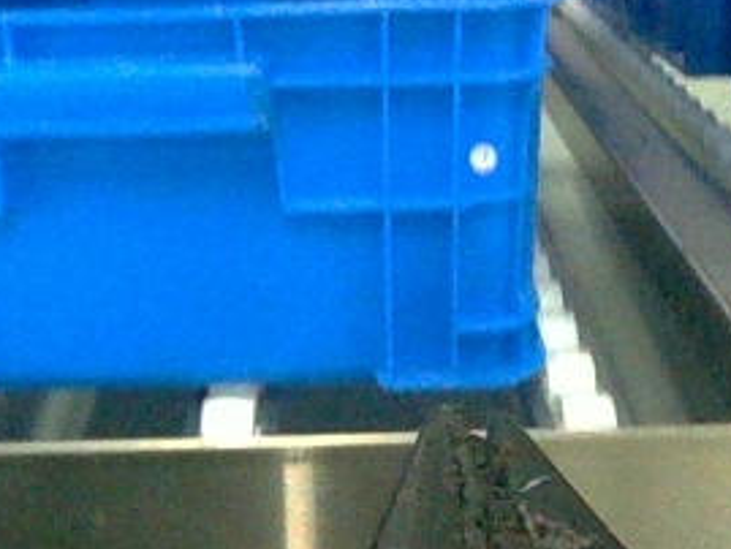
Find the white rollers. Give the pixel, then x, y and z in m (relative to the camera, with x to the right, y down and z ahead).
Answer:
(232, 411), at (-0.056, 0.056, 0.455)

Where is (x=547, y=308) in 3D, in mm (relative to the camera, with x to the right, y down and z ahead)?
(87, 16, 529)

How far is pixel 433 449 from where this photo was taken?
0.09 m

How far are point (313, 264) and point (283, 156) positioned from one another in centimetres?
5.0

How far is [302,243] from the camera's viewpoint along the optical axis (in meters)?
0.42

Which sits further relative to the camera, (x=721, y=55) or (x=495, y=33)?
(x=721, y=55)

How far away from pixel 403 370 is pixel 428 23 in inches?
5.81

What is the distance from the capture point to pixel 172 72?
1.222 ft

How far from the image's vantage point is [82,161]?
1.326 feet

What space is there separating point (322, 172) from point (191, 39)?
0.07 meters

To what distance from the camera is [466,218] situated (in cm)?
42.1

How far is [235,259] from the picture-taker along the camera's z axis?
16.80 inches

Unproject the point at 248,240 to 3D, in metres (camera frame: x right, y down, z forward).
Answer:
(-0.046, -0.013, 0.423)

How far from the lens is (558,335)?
50.6cm

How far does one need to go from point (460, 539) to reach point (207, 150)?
33.4 cm

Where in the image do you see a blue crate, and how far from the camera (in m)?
(148,142), 0.400 m

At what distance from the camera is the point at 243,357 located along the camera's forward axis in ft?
1.48

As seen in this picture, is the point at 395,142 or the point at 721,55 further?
the point at 721,55
